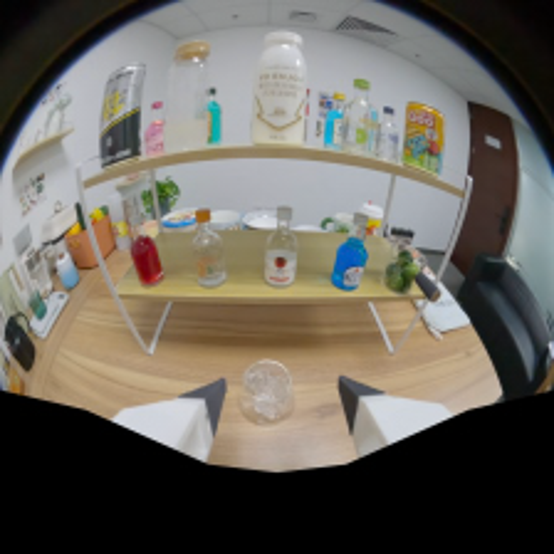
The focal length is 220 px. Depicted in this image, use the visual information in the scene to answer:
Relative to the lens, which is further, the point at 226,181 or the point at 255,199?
the point at 255,199

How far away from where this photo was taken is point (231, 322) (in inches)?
17.01

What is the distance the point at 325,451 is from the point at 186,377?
25.6 cm

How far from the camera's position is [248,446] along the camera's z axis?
9.30 inches

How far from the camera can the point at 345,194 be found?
6.469ft

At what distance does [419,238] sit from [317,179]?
154.2cm

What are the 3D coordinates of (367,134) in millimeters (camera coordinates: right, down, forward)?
(90, -144, 166)

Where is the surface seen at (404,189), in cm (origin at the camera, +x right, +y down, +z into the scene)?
(139.0, -97.8, 191.5)

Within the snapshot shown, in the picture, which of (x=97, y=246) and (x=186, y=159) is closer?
(x=186, y=159)

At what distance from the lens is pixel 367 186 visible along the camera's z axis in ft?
6.286

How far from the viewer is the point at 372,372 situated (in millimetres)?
341

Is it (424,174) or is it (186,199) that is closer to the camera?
(424,174)

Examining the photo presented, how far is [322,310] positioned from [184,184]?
76.92 inches

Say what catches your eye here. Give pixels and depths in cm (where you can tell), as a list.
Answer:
- tall clear jar (189, 100)
- wooden table (149, 364): 32.8 cm
- clear glass (263, 389)
- two-tier shelf (278, 288): 27.5 cm
- dark box (122, 115)
- blue bottle (349, 260): 25.2 cm

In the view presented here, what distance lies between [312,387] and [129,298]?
316mm

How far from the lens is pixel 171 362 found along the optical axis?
0.342 m

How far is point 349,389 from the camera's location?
0.338ft

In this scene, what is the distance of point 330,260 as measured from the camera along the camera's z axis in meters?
0.335
